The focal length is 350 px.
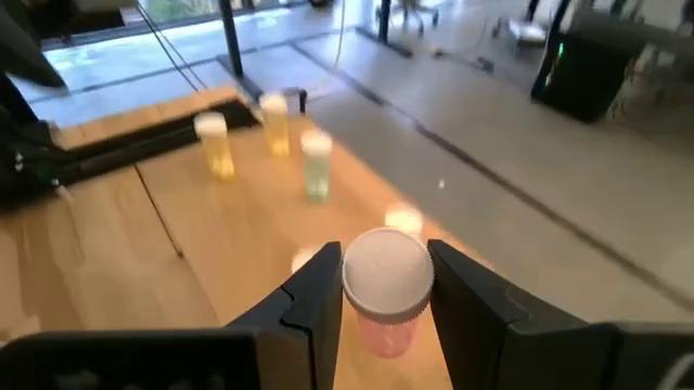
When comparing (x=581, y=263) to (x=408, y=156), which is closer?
(x=581, y=263)

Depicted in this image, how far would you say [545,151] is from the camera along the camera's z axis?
2.11 metres

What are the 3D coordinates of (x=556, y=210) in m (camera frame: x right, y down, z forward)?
(1.021, 0.078, 1.760)

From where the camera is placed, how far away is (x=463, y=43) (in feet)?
10.58

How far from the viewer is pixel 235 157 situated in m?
0.38

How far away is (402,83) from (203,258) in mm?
2571

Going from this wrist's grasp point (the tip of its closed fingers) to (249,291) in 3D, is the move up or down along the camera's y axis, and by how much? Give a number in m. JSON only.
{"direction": "down", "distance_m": 0.055}

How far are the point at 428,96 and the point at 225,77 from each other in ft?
4.93

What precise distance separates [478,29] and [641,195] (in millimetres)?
2344

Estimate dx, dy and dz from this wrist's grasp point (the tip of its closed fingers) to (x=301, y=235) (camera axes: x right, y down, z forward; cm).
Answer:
(-5.6, 1.7, 19.7)

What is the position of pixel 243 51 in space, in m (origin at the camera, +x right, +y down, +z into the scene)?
(-0.928, -1.206, 2.929)

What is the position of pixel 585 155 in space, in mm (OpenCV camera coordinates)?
(1390, -240, 2098)

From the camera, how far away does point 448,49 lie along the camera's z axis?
313.8cm

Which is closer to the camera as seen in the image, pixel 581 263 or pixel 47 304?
pixel 47 304

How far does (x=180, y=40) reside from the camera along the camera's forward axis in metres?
3.02

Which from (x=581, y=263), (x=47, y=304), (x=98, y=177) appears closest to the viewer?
(x=47, y=304)

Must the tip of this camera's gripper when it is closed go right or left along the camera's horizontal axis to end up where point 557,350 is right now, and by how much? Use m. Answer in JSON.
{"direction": "right", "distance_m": 0.017}

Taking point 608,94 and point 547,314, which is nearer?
point 547,314

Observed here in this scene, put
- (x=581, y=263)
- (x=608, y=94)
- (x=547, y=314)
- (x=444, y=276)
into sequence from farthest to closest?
(x=608, y=94) > (x=581, y=263) > (x=444, y=276) > (x=547, y=314)

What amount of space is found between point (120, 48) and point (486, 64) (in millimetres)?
3055

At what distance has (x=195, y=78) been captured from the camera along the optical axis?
2.56 metres

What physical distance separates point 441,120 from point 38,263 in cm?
217.9

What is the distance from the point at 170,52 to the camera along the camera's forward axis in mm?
2848

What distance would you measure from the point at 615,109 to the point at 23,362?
3166mm

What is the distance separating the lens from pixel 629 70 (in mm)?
2117

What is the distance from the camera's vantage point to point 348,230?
314 millimetres

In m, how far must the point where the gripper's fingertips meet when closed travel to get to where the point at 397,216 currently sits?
0.14
